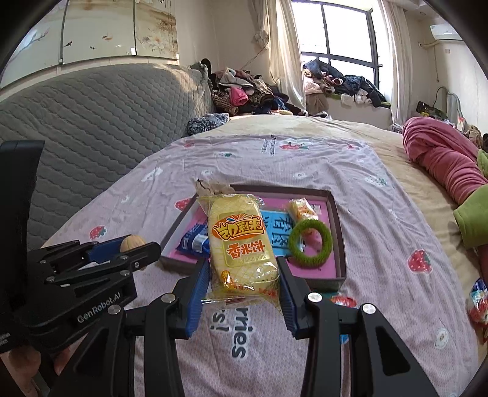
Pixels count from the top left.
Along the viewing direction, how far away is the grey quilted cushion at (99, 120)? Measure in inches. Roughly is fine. approx. 21 in
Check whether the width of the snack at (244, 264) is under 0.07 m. yes
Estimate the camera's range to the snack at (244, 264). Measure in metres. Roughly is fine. approx. 0.10 m
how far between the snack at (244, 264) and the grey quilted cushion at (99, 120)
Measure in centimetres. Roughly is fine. approx. 86 cm
